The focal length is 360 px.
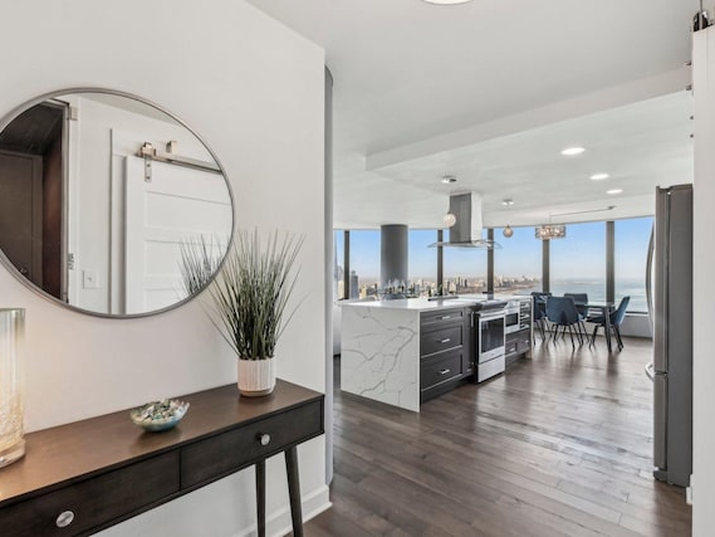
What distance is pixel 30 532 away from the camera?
0.81m

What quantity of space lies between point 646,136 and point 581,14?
1758 mm

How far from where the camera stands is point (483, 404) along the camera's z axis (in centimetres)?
356

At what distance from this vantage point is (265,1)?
5.58ft

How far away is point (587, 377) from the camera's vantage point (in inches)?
177

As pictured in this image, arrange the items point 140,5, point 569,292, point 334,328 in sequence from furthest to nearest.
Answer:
point 569,292 → point 334,328 → point 140,5

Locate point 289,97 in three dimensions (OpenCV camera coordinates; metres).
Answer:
(-0.36, -0.90, 1.91)

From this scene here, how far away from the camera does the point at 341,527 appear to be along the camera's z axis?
5.98 ft

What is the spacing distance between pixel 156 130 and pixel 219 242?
19.6 inches

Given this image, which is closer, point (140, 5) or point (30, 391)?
point (30, 391)

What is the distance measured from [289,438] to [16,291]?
1.00m

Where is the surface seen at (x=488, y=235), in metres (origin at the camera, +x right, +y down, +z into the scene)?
(3.31, -0.83, 9.23)

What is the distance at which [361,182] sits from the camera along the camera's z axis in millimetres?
4708

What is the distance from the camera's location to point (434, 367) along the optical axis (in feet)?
11.9

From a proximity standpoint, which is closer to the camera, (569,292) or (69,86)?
(69,86)

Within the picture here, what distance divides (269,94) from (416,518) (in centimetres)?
230

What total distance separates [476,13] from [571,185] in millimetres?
3616

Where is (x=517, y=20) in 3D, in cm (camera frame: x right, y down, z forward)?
(80, -124, 182)

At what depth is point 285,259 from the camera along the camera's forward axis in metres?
1.88

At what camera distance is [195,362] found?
4.98 ft

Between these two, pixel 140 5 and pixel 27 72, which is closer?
pixel 27 72

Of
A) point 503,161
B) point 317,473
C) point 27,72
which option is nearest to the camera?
point 27,72

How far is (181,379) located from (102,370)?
290mm
